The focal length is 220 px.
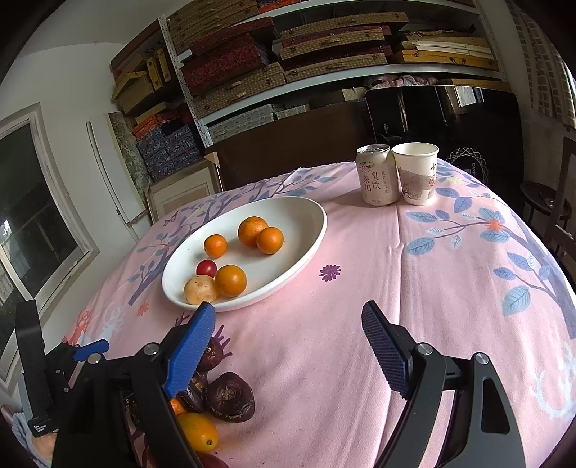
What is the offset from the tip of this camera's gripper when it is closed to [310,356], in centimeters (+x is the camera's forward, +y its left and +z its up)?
(4.3, -1.6, -5.9)

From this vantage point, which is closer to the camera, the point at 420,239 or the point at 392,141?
the point at 420,239

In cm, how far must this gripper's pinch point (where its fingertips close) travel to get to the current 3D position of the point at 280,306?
10.7

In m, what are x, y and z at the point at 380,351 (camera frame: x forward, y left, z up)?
(0.086, -0.041, -0.048)

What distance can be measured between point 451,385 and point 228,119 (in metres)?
1.35

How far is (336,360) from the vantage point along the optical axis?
0.16 m

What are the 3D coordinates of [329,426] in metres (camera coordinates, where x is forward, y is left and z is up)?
(0.116, -0.028, -0.128)

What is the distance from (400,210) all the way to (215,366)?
0.31 metres

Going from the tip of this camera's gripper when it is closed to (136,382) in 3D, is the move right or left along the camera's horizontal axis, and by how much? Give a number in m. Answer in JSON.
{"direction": "left", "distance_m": 0.051}

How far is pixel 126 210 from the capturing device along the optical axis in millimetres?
1216

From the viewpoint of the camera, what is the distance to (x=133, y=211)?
49.80 inches

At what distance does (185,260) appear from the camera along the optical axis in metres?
0.34

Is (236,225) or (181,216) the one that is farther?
(181,216)

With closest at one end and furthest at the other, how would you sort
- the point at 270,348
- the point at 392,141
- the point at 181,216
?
the point at 270,348 → the point at 181,216 → the point at 392,141

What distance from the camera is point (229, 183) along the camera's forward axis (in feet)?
4.01

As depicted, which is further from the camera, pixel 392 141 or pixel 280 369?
pixel 392 141

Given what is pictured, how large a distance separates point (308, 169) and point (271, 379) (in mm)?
515

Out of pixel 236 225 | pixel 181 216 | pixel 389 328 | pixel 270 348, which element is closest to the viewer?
pixel 389 328

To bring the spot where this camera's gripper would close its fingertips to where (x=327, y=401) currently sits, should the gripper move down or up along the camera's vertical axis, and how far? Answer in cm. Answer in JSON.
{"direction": "down", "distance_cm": 8.0}

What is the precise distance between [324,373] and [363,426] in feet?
0.19

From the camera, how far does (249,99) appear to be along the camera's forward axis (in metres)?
0.97

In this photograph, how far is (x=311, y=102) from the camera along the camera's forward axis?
1.06 metres

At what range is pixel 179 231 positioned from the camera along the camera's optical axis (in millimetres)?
514

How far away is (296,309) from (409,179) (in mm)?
236

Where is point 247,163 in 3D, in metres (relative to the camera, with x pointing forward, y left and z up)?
(1.153, 0.231, 0.453)

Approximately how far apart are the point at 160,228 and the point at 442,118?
49.50 inches

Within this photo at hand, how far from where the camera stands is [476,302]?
141mm
